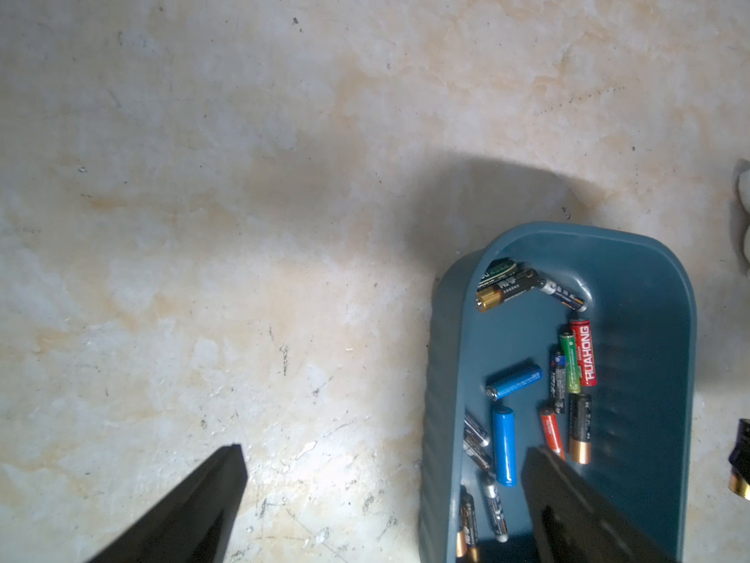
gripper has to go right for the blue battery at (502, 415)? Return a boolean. True
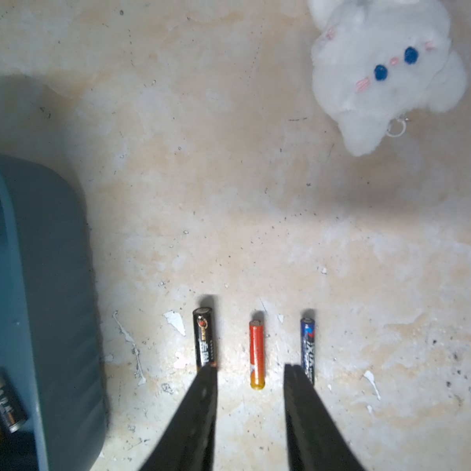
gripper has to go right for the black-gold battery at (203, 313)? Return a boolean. False
